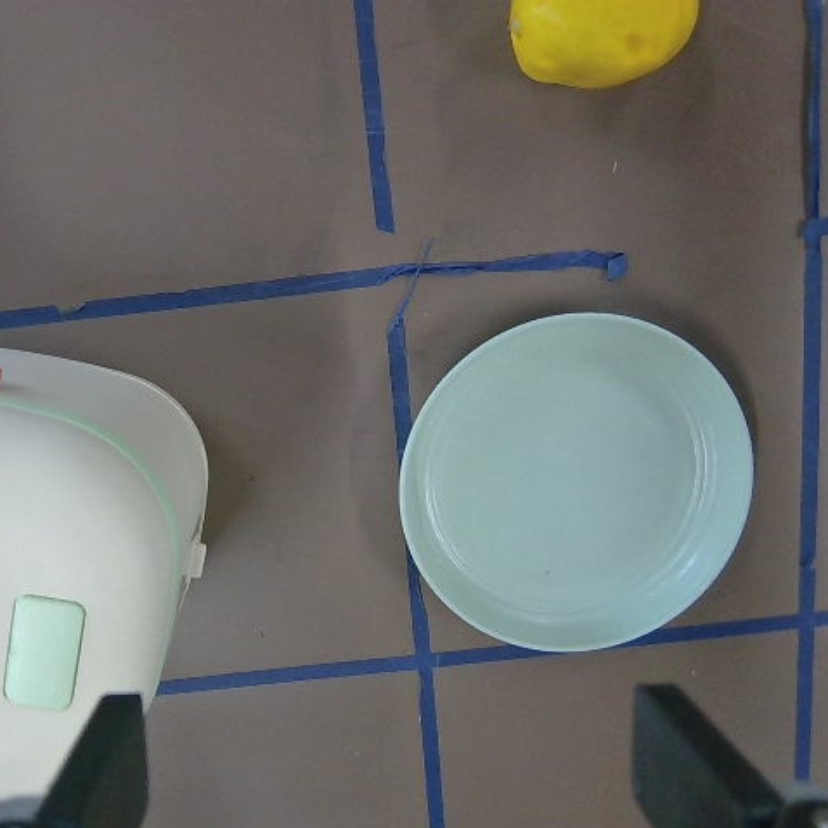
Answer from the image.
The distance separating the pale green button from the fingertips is 0.179m.
